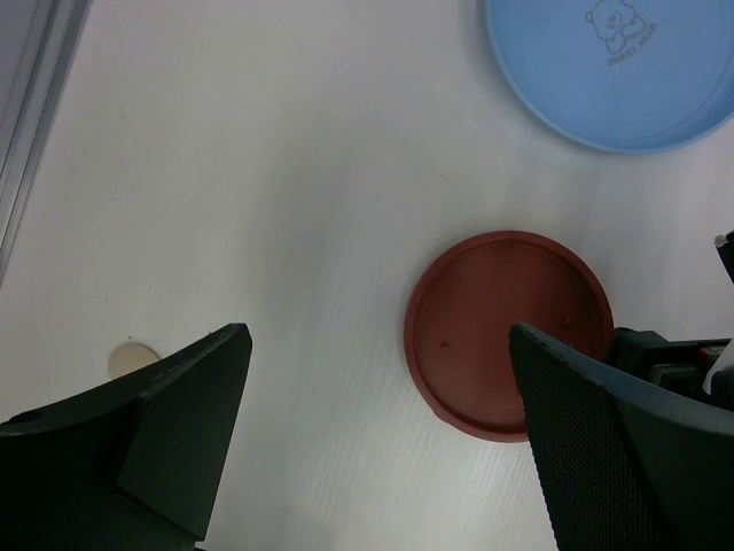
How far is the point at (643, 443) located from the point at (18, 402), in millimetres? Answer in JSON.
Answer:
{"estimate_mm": 374}
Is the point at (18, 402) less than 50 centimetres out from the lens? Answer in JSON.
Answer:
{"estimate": true}
